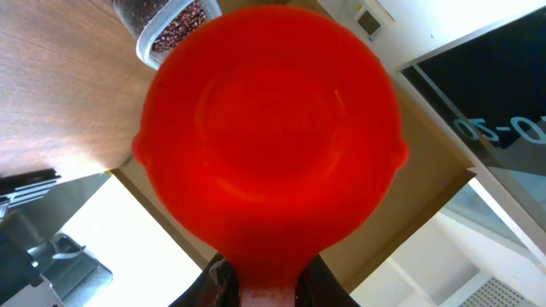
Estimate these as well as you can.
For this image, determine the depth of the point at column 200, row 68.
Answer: 6.5 centimeters.
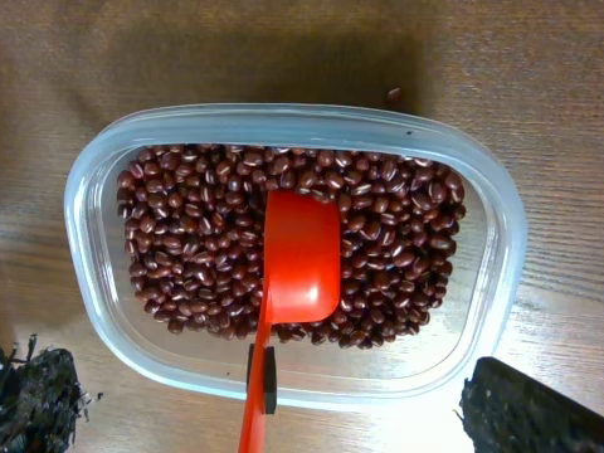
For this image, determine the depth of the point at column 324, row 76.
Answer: 18.6 centimeters.
